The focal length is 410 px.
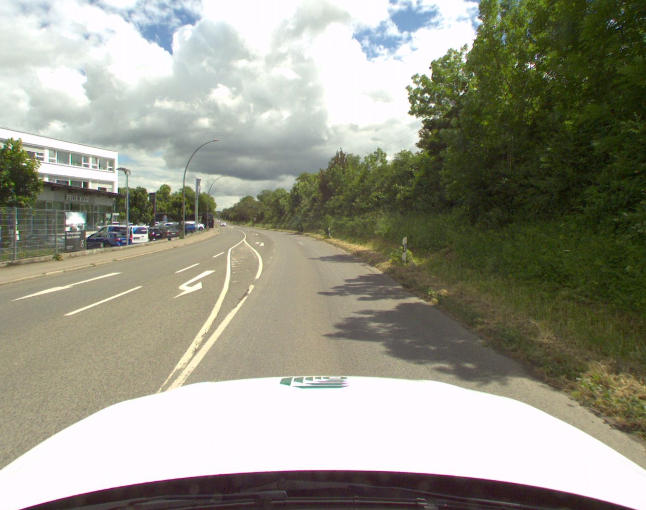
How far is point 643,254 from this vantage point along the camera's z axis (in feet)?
19.9

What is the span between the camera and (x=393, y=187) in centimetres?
2554

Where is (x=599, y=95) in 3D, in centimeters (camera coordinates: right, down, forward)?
(504, -288, 752)

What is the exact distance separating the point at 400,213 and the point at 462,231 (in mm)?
10339

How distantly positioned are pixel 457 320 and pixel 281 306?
9.96ft

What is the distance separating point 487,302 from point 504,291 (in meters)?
0.63

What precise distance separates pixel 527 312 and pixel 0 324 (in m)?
8.24

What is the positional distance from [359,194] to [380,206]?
8.65 metres

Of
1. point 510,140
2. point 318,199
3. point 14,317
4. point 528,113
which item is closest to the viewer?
point 14,317

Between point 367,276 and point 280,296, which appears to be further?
point 367,276

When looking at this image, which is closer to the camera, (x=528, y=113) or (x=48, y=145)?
(x=528, y=113)

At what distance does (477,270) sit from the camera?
996cm

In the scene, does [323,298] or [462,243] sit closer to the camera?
[323,298]

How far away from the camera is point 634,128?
20.9ft

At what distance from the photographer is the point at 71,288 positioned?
398 inches

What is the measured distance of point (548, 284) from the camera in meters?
7.27

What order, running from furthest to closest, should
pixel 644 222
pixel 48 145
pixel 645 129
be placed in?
pixel 48 145
pixel 645 129
pixel 644 222

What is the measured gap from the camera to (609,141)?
7032 mm

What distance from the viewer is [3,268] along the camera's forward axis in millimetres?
13777

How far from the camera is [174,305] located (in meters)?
7.71

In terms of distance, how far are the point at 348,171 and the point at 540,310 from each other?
127 feet

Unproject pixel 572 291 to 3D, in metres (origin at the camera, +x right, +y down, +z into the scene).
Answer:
(3.94, 0.56, 6.79)

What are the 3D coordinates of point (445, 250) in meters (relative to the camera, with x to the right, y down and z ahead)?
(3.93, -0.16, 13.45)
